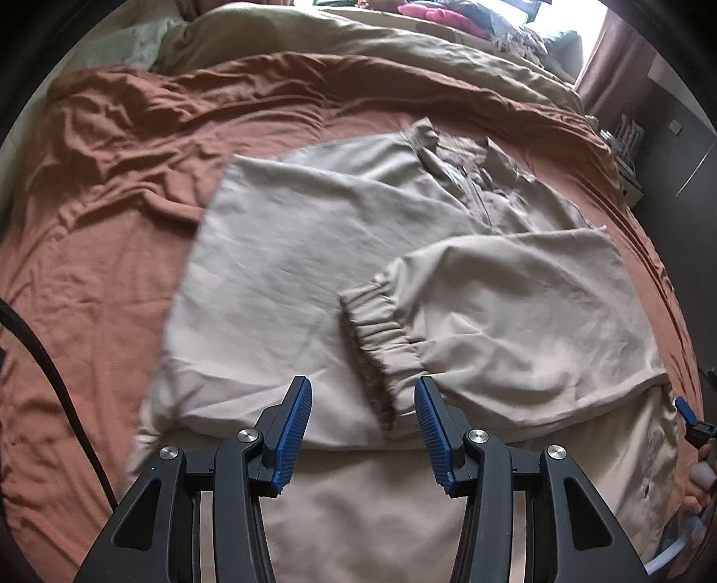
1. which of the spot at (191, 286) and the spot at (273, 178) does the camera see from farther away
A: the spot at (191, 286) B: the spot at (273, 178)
B
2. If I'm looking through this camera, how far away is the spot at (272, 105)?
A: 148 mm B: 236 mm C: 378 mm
C
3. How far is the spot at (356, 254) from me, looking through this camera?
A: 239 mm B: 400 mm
A
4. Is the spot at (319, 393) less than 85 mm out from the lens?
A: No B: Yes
A
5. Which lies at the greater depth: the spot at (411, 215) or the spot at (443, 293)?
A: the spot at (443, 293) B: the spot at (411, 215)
B
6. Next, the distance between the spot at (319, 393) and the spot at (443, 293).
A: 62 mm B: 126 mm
B
